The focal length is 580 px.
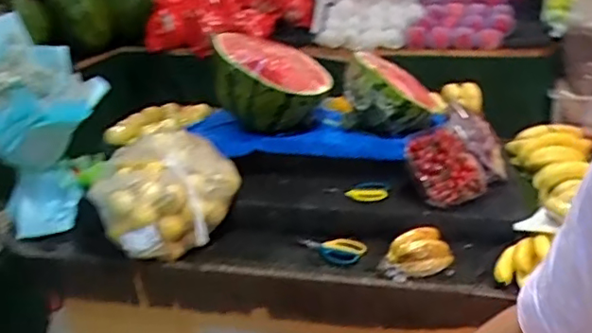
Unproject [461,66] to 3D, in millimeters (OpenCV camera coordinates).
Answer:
(632, -380, 2192)

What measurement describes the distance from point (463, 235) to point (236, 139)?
561 millimetres

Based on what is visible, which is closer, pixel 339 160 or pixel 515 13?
pixel 339 160

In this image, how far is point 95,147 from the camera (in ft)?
4.71

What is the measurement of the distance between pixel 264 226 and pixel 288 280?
0.17m

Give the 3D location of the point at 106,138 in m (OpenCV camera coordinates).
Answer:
(-0.474, -0.070, 1.437)

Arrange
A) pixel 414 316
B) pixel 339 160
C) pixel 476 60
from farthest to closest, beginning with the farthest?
pixel 476 60, pixel 339 160, pixel 414 316

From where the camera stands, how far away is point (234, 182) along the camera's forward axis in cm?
119.4

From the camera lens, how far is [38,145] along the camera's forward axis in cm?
122.9

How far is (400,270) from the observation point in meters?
1.02

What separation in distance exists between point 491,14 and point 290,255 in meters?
1.73

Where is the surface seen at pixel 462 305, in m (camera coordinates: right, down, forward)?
(0.283, 0.235, 0.975)

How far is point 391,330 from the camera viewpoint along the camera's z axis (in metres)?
1.02

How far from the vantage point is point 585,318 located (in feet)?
0.93

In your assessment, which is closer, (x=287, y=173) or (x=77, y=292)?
(x=77, y=292)

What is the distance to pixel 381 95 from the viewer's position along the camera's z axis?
1.21 meters

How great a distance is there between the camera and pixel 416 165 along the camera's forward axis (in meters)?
1.12

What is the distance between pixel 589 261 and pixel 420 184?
84.3 cm

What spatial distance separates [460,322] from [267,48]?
72.5 cm

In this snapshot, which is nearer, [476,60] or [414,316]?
[414,316]

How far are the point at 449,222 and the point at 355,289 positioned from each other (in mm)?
221

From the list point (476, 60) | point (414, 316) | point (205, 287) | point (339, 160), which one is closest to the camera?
point (414, 316)

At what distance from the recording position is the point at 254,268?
1.10 metres
